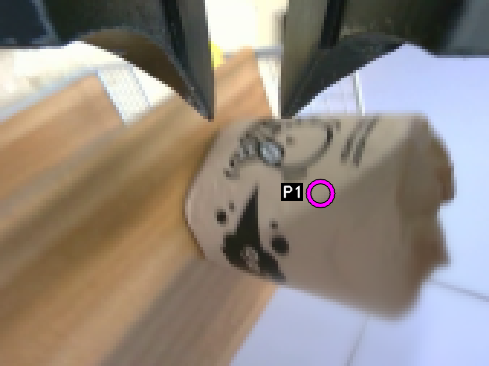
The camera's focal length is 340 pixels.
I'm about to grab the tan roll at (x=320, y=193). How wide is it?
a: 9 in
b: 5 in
b
